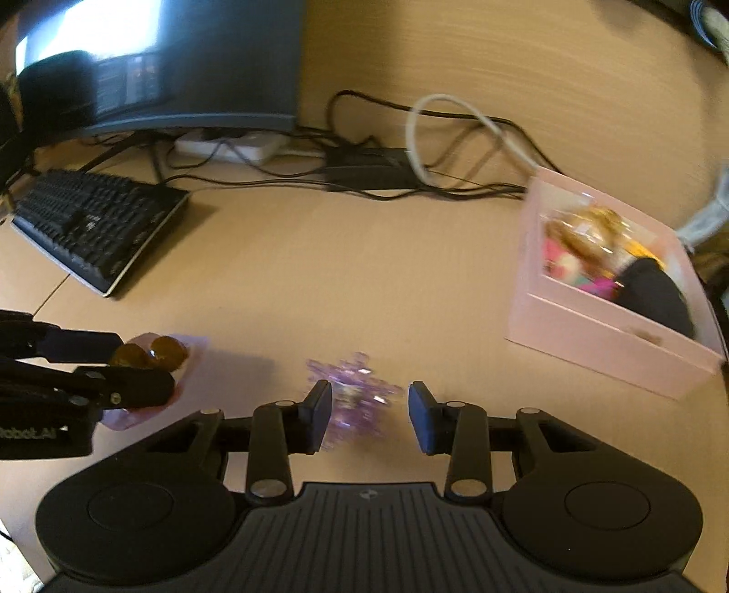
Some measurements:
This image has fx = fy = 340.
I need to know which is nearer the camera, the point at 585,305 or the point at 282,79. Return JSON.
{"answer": "point at 585,305"}
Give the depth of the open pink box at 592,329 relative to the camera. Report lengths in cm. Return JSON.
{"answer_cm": 20.1}
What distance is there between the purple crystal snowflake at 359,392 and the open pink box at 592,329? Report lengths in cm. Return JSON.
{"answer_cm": 16.8}
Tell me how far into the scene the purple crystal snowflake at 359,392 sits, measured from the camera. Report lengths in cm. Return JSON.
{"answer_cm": 21.4}
